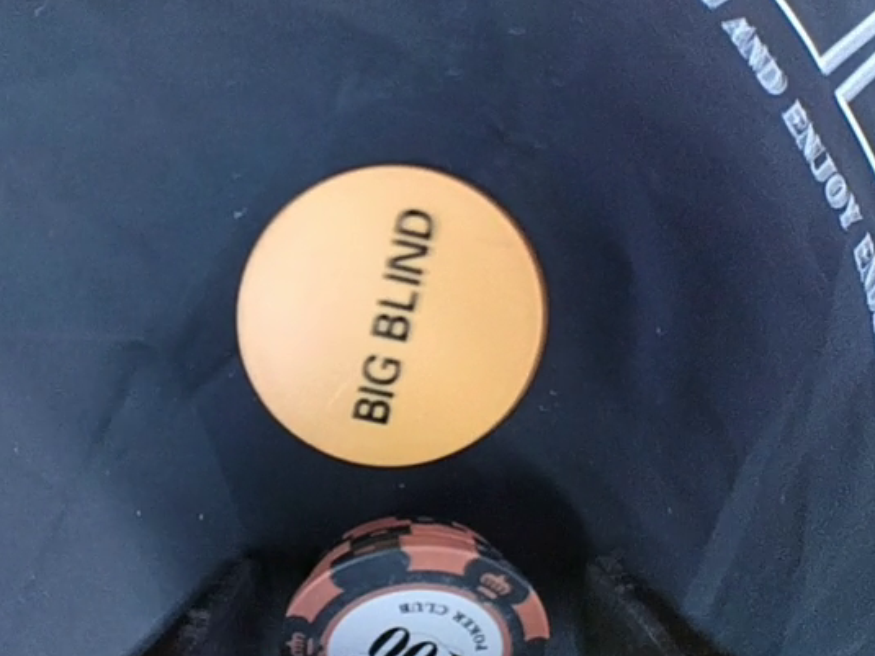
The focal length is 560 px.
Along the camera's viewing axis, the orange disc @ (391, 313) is 86 mm out.
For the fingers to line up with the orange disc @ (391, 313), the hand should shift 5 mm left.
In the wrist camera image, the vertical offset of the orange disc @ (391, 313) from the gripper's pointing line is 49 mm up.
